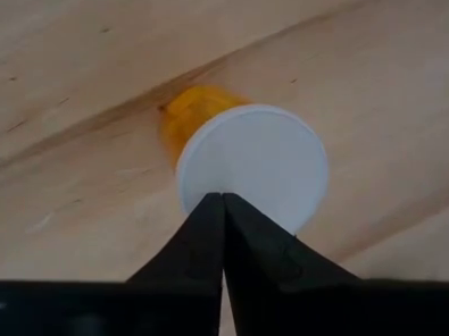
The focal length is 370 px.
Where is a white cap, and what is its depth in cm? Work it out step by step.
Location: (252, 156)
Opposite edges: (183, 150), (326, 178)
Apparent size = √((326 - 183)² + (178 - 150)²) = 146 px
Real size ≈ 4.5 cm
Distance from the camera = focal length × real size / apparent size = 370 × 4.5 / 146 = 11.4 cm
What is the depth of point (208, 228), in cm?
8.0
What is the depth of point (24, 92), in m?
0.143
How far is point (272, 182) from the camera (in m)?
0.110
